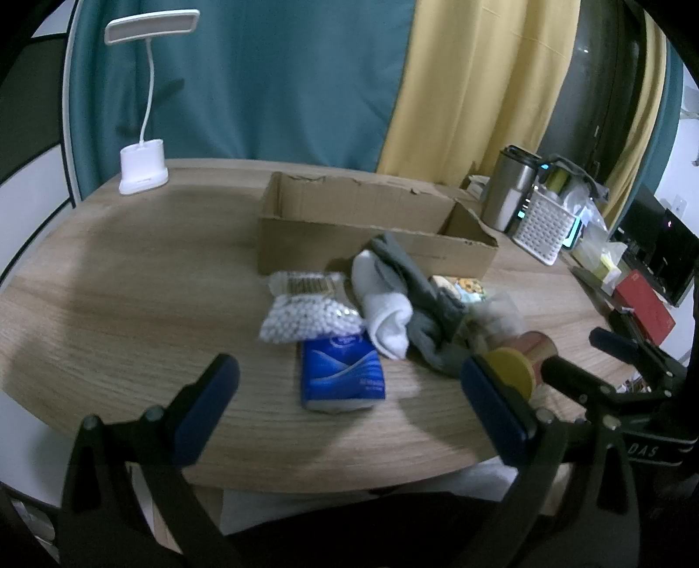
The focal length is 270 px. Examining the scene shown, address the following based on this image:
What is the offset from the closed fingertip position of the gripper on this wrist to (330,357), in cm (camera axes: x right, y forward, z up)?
(-1.2, 5.6, -1.9)

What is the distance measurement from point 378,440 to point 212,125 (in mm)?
619

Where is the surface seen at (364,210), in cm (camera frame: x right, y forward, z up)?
(2.2, 34.9, 9.6)

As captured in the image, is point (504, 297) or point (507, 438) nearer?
point (507, 438)

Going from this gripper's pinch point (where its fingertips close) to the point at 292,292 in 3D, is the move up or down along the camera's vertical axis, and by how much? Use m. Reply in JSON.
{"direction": "up", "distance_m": 0.027}

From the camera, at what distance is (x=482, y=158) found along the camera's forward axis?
63.6 centimetres

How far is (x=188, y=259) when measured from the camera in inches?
10.22

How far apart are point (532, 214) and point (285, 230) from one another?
0.441 meters

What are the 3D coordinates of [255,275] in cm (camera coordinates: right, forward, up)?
(-9.3, 26.2, 0.6)

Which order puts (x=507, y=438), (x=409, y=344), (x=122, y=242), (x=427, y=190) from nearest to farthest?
(x=507, y=438) < (x=409, y=344) < (x=122, y=242) < (x=427, y=190)

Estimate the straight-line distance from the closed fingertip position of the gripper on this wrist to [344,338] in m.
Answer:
0.073

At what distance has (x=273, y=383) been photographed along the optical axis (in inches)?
7.16

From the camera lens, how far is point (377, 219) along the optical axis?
14.21 inches

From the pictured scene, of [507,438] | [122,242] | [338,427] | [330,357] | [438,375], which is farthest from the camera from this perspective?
[122,242]

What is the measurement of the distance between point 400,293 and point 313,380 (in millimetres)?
91

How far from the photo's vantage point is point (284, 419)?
0.534 feet

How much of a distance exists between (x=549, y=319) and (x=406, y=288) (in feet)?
0.839

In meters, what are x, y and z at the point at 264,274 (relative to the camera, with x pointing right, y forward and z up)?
(-0.084, 0.262, 0.008)

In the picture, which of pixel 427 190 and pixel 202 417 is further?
pixel 427 190

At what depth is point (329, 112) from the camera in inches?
18.91

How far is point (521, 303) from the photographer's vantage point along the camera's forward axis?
31.0 cm

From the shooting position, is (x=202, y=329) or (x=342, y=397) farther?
(x=202, y=329)

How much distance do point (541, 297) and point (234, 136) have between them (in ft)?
2.165

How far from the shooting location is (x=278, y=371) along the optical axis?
7.49 inches

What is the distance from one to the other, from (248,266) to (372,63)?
0.468 meters

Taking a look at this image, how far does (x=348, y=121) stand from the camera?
0.502 meters

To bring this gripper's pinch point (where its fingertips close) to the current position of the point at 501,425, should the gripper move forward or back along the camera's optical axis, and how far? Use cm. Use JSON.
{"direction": "back", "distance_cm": 6.2}
